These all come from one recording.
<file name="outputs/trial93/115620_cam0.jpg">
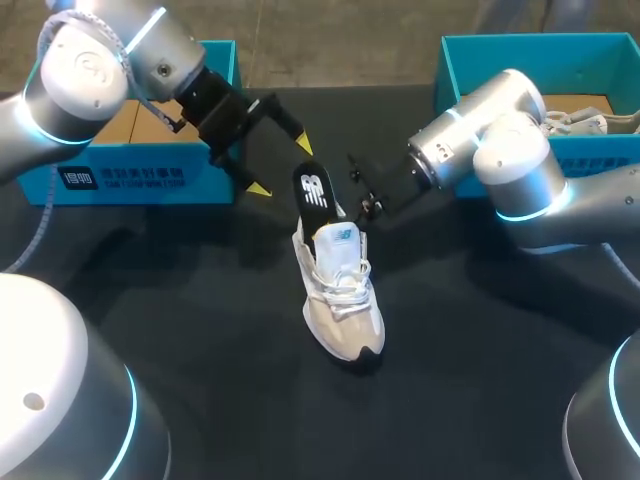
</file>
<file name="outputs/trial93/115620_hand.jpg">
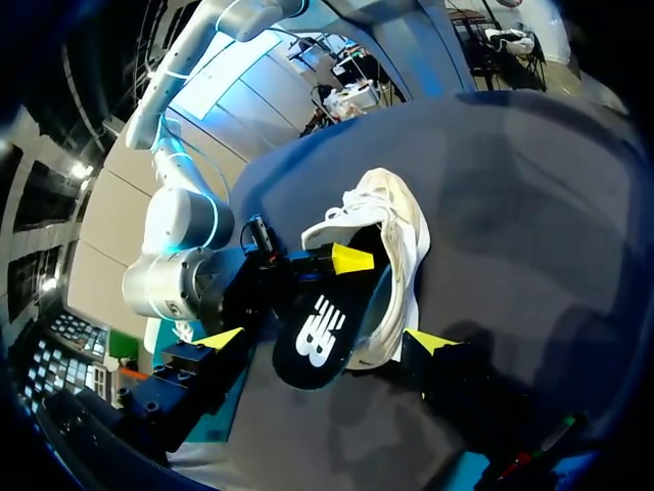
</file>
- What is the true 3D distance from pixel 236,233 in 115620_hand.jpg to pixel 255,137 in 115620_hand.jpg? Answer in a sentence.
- Pixel 236,233 in 115620_hand.jpg and pixel 255,137 in 115620_hand.jpg are 183.1 cm apart.
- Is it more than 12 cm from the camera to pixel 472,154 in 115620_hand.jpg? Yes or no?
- Yes.
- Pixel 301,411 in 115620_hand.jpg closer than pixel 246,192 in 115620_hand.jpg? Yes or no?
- Yes.
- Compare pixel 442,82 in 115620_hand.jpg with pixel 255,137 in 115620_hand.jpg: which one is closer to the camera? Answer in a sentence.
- In the comparison between pixel 442,82 in 115620_hand.jpg and pixel 255,137 in 115620_hand.jpg, the closer to the camera is pixel 442,82 in 115620_hand.jpg.
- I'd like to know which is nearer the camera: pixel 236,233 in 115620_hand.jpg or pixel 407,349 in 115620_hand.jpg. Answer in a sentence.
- Of pixel 236,233 in 115620_hand.jpg and pixel 407,349 in 115620_hand.jpg, nearest the camera position is pixel 407,349 in 115620_hand.jpg.
